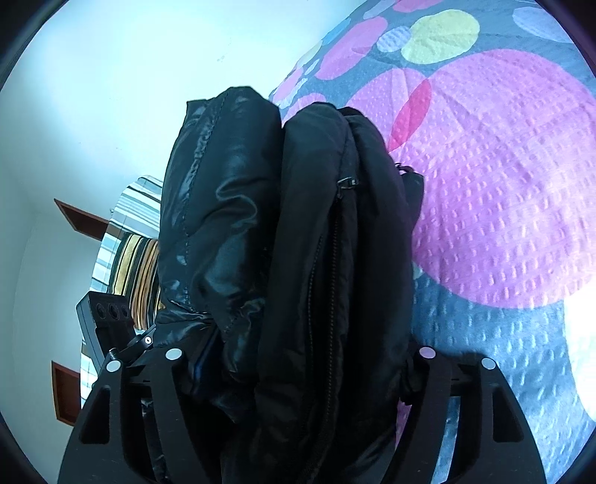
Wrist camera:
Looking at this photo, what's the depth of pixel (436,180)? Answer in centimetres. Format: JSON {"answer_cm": 9.8}
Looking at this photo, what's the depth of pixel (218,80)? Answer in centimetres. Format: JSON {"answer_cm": 50.0}
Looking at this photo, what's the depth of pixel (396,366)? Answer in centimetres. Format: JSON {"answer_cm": 6.4}
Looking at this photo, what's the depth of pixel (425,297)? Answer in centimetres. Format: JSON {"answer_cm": 9.1}
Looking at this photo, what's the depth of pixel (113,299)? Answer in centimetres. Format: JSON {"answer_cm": 20.5}
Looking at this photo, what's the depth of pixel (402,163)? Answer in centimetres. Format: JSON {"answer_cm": 12.2}
